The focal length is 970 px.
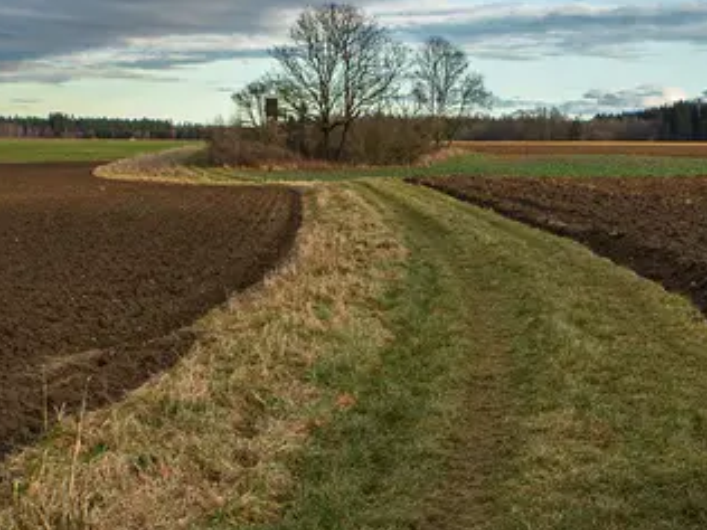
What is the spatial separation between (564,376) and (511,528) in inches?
160

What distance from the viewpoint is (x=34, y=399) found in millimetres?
10613

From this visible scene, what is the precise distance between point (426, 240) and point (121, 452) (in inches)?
664

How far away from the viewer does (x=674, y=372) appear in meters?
10.8

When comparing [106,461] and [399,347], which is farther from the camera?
[399,347]

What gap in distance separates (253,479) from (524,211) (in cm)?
2446

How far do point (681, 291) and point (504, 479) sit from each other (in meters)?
9.79

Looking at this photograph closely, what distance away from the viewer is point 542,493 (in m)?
7.35

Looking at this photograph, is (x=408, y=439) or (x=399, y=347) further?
(x=399, y=347)

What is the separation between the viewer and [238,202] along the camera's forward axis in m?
38.4

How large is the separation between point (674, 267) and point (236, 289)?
8311 mm

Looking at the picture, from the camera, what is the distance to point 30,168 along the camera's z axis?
255 feet

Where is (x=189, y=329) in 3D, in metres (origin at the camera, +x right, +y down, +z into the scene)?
(-2.22, 0.90, 13.70)

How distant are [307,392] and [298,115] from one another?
215 ft

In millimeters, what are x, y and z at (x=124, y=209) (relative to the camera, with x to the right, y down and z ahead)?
(-8016, -1949, 35879)

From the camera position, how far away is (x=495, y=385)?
1065 cm

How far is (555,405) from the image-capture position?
31.6 feet

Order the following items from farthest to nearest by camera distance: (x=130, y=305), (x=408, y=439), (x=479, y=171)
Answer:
(x=479, y=171), (x=130, y=305), (x=408, y=439)

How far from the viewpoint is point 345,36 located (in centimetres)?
7750

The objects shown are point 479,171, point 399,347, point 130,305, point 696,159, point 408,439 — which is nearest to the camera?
point 408,439

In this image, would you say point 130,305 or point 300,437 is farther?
point 130,305

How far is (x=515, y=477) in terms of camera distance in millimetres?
7759

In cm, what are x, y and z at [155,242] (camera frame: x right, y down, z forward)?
(-489, -54, 2524)
